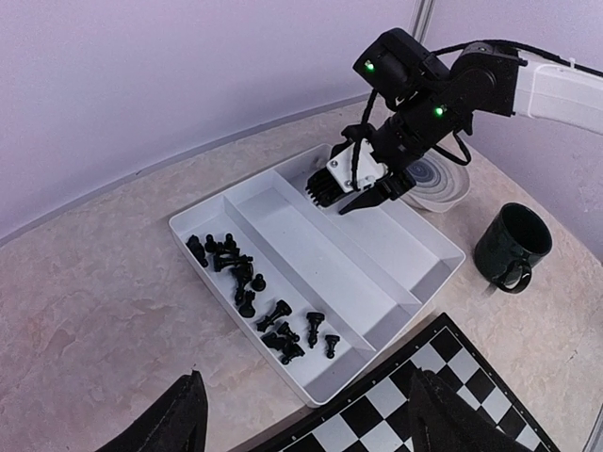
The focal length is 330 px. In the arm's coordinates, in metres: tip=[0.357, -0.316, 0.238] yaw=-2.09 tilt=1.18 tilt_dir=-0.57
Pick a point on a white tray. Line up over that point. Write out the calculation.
White tray: pixel (365, 267)
Where the gripper would land: (277, 440)
Error right in the image ≈ 0.101 m
Error up in the image ≈ 0.197 m
Image right, in the arm's axes = (cos(yaw), sin(yaw)) = (cos(-2.09), sin(-2.09)) = (-0.496, -0.868)
Image up, in the arm's axes = (-sin(yaw), cos(yaw)) = (0.868, -0.496)
Move = error right × image right + error up × image up = 0.101 × (-0.496, -0.868) + 0.197 × (0.868, -0.496) = (0.121, -0.185) m
Target = tip + move = (0.357, -0.316) + (0.121, -0.185) = (0.478, -0.501) m
Length of the move = √(0.121² + (-0.185)²) = 0.221 m
Lined up before the move (within 0.02 m)? 0.221 ≥ 0.02, so no
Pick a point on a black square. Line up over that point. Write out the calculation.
Black square: pixel (361, 414)
Where the gripper would land: (277, 440)
Error right in the image ≈ 0.078 m
Error up in the image ≈ 0.024 m
Image right, in the arm's axes = (cos(yaw), sin(yaw)) = (cos(-2.09), sin(-2.09)) = (-0.496, -0.868)
Image up, in the arm's axes = (-sin(yaw), cos(yaw)) = (0.868, -0.496)
Move = error right × image right + error up × image up = 0.078 × (-0.496, -0.868) + 0.024 × (0.868, -0.496) = (-0.018, -0.080) m
Target = tip + move = (0.357, -0.316) + (-0.018, -0.080) = (0.339, -0.396) m
Length of the move = √((-0.018)² + (-0.080)²) = 0.082 m
Lined up before the move (within 0.02 m)? 0.082 ≥ 0.02, so no
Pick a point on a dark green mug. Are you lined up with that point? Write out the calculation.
Dark green mug: pixel (499, 253)
Where the gripper would land: (277, 440)
Error right in the image ≈ 0.276 m
Error up in the image ≈ 0.196 m
Image right, in the arm's axes = (cos(yaw), sin(yaw)) = (cos(-2.09), sin(-2.09)) = (-0.496, -0.868)
Image up, in the arm's axes = (-sin(yaw), cos(yaw)) = (0.868, -0.496)
Move = error right × image right + error up × image up = 0.276 × (-0.496, -0.868) + 0.196 × (0.868, -0.496) = (0.033, -0.337) m
Target = tip + move = (0.357, -0.316) + (0.033, -0.337) = (0.390, -0.653) m
Length of the move = √(0.033² + (-0.337)²) = 0.339 m
Lined up (within 0.02 m)? 0.339 ≥ 0.02, so no
